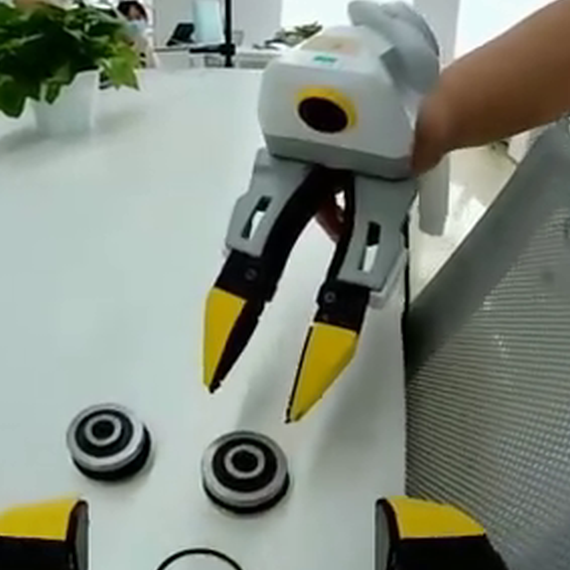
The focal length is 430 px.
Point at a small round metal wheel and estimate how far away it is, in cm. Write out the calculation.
Pixel: (246, 468)
Edges: (202, 473), (287, 473)
Span in pixels = 287 - 202 = 85 px
True span ≈ 4.0 cm
Distance from the camera = focal length * true span / span in pixels = 430 * 4.0 / 85 = 20.2 cm
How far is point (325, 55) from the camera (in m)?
0.156
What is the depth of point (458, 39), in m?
4.022
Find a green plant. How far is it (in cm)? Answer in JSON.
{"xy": [31, 51], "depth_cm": 58.8}
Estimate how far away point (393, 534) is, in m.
0.085
